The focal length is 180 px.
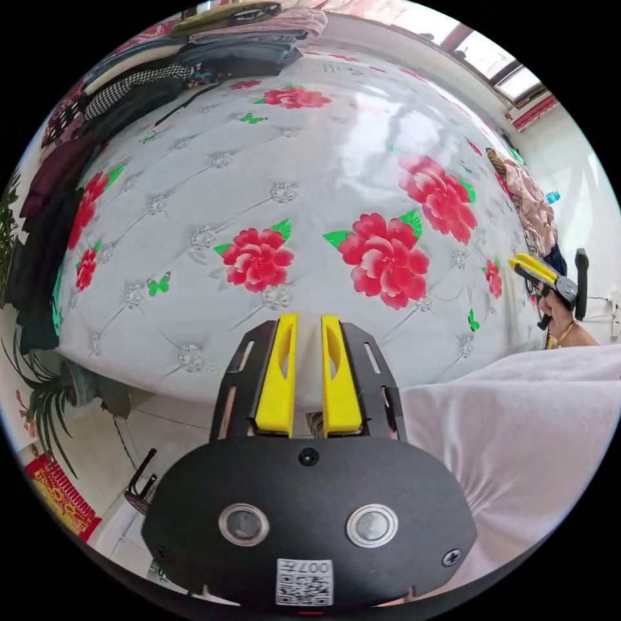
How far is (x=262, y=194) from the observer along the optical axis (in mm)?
203

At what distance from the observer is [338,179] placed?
0.715 feet

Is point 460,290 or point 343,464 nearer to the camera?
point 343,464

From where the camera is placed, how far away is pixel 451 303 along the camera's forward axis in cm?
23.4

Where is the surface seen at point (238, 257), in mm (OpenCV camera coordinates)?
(-87, -68, 196)

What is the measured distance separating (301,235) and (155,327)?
0.214 metres

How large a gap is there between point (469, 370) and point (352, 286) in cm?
25.6

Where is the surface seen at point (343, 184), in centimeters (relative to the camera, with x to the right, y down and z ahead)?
(4.5, -18.8, 21.9)

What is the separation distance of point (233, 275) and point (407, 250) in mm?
232

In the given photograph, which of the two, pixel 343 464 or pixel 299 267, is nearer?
pixel 343 464

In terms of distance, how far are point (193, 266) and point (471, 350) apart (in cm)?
43.0

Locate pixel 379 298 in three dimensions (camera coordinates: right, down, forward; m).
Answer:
(0.083, -0.022, 0.217)

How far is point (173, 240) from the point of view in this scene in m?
0.184

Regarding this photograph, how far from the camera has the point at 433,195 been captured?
0.795ft

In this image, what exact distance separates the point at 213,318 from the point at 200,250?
87 millimetres

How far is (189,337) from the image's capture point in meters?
0.180

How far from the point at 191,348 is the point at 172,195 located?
226 mm

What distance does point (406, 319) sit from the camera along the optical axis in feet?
0.723

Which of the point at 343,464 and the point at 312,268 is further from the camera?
the point at 312,268

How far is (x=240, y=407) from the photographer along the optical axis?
0.065 m

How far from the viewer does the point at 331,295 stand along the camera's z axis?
208 millimetres
